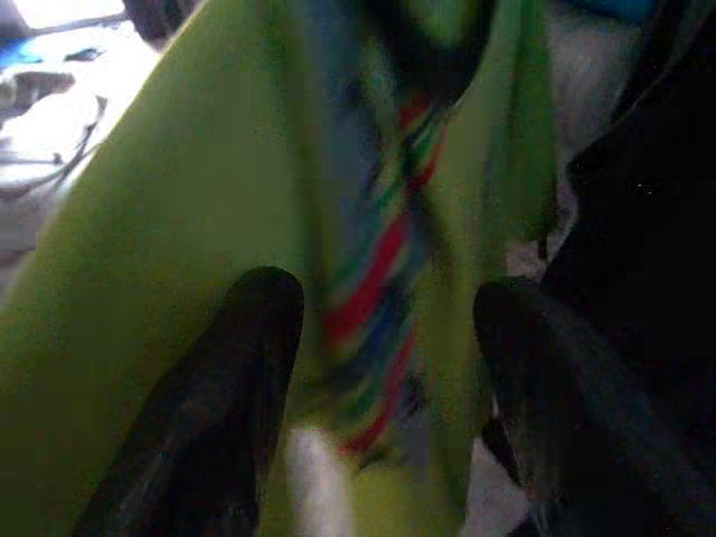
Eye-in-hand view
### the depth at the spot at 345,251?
Somewhere near 0.118 meters.

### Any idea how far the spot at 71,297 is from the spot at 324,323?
About 0.066 meters, straight-line.

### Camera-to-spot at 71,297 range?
Estimated at 0.069 meters.

